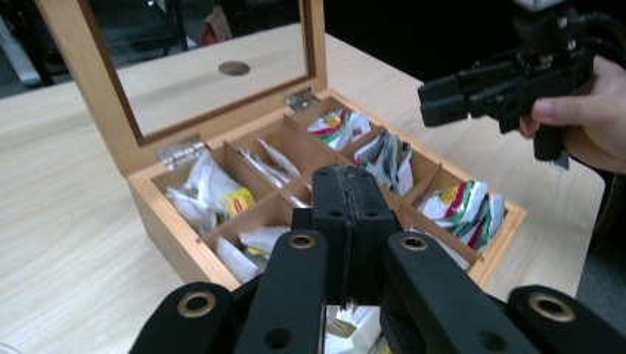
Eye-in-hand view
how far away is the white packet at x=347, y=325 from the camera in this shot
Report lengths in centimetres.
18.5 cm
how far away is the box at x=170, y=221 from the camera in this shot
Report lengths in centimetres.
21.2 cm
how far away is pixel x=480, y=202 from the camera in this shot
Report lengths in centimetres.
25.9 cm
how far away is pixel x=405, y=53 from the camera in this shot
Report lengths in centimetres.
89.7 cm
